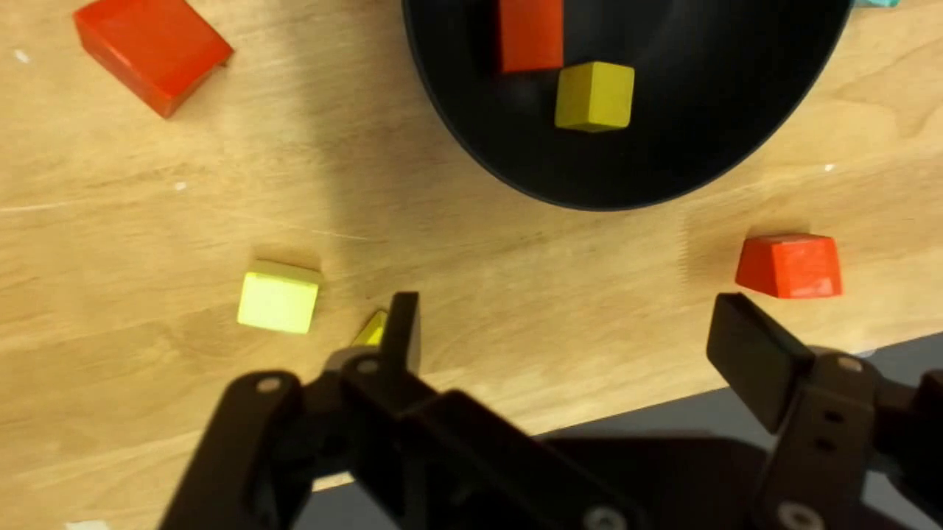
### Looking at the picture, what's the actual width of the red block at 790,269?
a) 2 cm b) 8 cm c) 4 cm
c)

### Quick one: is the yellow-green block at 597,83 under 2 cm wide?
a) Yes b) No
b)

### Can you tell me whether the black round bowl at 725,56 or the red block at 790,269 is closer to the camera?
a) the red block b) the black round bowl
b)

